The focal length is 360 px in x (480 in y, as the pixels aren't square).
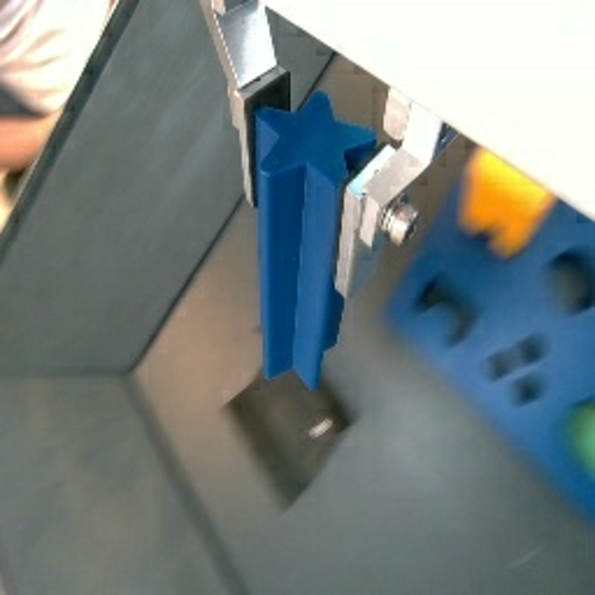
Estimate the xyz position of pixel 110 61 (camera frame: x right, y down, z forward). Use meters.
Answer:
(-0.217, -0.213, 0.432)

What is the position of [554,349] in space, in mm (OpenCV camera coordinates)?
(231, 34, 315)

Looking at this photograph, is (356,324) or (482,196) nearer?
(482,196)

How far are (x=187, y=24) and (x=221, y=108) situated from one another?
81 mm

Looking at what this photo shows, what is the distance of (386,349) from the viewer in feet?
1.371

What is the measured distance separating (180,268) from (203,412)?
0.515 ft

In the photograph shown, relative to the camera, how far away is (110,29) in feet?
1.392

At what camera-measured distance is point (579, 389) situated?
1.002ft

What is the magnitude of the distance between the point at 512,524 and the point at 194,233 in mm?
453

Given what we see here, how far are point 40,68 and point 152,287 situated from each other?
541 mm

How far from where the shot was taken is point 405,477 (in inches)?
15.61

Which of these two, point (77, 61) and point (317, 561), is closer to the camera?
point (317, 561)

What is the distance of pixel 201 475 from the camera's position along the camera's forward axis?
1.625 ft

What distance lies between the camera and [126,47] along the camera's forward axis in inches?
16.97

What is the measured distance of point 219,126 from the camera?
47.5cm

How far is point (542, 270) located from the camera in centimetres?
32.4

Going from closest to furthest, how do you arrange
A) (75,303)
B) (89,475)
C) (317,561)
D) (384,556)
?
(384,556) → (317,561) → (89,475) → (75,303)

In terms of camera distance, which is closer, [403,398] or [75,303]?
[403,398]

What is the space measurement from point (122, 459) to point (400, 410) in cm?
37.6

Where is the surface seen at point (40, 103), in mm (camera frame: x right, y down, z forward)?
(-544, -317, 782)

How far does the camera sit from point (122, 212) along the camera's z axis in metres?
0.485

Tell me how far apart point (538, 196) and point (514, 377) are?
13.6 cm

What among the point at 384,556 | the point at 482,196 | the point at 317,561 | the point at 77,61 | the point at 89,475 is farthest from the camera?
the point at 77,61
